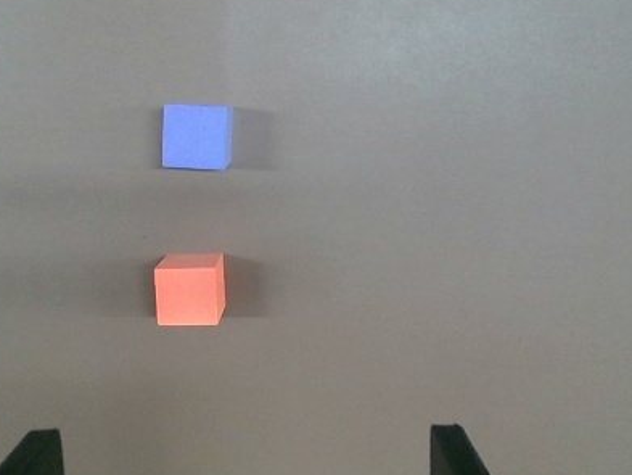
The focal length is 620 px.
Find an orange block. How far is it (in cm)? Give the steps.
Position in the image: (190, 279)
Edges: (156, 289), (224, 289)
Apparent size = 224 - 156 = 68 px
Physical size ≈ 6.8 cm
Depth = focal length * physical size / apparent size = 620 * 6.8 / 68 = 62.0 cm
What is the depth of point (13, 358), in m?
0.711
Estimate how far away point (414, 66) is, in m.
0.632
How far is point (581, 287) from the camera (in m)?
0.670
